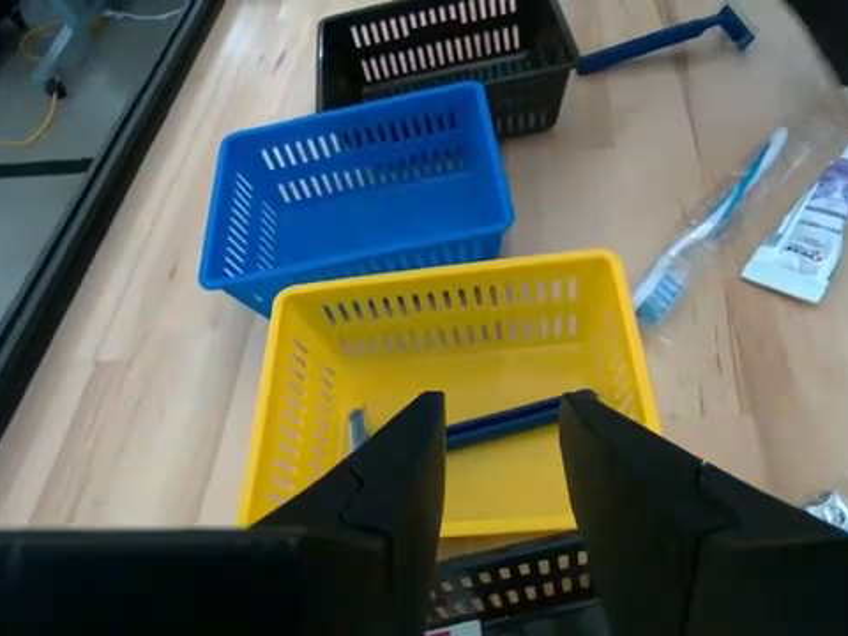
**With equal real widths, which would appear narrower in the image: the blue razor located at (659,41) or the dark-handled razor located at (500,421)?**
The blue razor

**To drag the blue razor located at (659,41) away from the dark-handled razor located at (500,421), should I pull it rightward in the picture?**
Yes

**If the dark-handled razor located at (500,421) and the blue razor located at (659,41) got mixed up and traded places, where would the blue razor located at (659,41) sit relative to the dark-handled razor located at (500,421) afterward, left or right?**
Left

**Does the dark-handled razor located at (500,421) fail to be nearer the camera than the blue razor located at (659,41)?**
No

